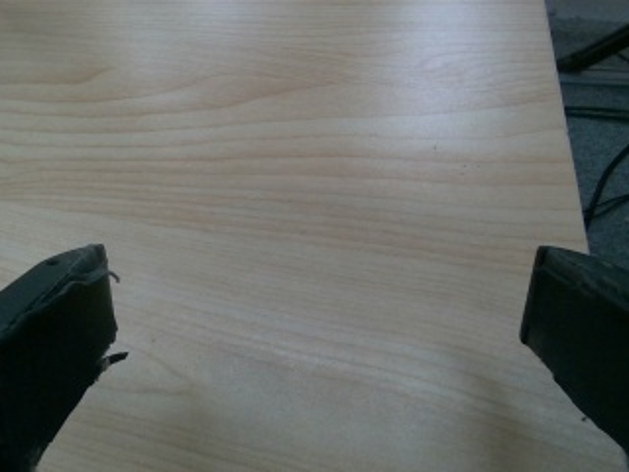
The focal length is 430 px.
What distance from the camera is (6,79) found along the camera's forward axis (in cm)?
19.7

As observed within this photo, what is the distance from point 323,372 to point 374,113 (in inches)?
4.09

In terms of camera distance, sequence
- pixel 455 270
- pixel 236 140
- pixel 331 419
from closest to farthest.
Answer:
pixel 331 419
pixel 455 270
pixel 236 140

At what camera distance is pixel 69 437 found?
0.333 ft

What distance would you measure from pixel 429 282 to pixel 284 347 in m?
0.045

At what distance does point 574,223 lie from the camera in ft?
0.443

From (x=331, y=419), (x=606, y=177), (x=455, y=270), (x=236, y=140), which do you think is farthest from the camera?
(x=606, y=177)

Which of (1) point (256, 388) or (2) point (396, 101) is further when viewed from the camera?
(2) point (396, 101)

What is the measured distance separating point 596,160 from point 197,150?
1161mm

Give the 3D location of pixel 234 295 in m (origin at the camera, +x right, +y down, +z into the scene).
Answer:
(-0.023, 0.018, 0.124)

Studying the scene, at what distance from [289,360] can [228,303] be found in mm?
25

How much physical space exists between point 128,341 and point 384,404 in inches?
2.79

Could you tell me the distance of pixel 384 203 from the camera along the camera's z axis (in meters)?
0.142

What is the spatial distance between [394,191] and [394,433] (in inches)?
2.97

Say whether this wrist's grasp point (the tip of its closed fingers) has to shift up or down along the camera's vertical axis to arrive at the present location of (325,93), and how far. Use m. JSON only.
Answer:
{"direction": "up", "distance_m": 0.066}

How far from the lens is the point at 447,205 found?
0.463ft

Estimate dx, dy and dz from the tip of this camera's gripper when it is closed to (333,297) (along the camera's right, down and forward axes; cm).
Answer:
(0.5, 1.1, 1.0)

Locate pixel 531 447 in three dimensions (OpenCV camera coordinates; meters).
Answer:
(0.049, 0.048, 0.100)

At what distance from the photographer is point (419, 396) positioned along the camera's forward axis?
4.19 inches

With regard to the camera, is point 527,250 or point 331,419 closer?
point 331,419

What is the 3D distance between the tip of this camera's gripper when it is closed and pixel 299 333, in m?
0.021

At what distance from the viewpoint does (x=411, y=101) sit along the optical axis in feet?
0.565

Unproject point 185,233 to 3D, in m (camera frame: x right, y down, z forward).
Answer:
(-0.042, -0.001, 0.138)

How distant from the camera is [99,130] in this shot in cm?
17.1

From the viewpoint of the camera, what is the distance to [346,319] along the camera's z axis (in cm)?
11.9

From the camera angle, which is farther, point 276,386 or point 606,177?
point 606,177

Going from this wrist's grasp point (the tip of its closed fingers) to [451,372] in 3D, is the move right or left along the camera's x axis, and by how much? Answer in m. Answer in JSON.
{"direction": "right", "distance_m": 0.034}
